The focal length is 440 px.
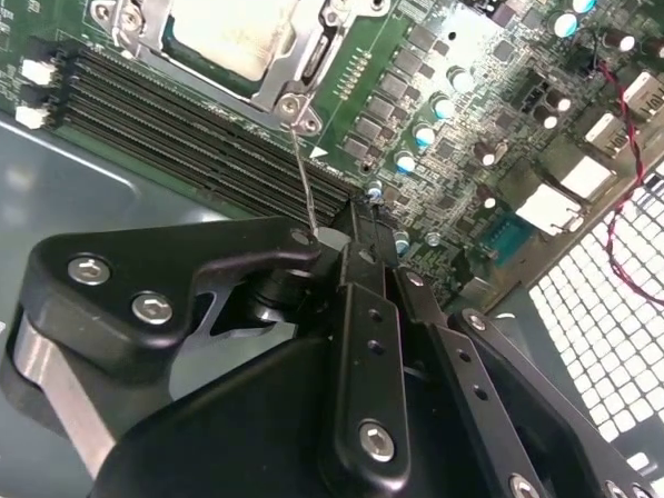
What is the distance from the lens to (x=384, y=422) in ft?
0.22

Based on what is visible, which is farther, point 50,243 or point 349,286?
point 349,286

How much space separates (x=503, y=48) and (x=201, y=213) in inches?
6.07

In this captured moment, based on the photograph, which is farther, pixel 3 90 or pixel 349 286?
pixel 3 90

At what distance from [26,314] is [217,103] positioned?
14.4 cm

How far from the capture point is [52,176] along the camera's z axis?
0.20 meters

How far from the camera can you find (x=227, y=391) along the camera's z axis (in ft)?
0.22

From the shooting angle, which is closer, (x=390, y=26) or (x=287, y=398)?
(x=287, y=398)

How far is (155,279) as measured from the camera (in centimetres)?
7.5

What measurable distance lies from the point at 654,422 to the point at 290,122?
16.8cm

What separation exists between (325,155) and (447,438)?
0.494 feet

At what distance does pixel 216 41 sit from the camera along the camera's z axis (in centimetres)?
17.1

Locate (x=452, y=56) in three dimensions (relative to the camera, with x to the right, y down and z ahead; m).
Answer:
(0.049, -0.078, 0.178)

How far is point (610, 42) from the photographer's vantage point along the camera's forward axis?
0.17 m

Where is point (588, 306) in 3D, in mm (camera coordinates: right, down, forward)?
(96, 22, 164)

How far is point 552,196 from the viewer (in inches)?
7.07

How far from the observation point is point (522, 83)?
0.18m

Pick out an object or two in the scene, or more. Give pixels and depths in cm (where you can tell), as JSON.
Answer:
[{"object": "thin wire locking lever", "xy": [304, 173]}, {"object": "cpu cover", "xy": [308, 63], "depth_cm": 17.7}]
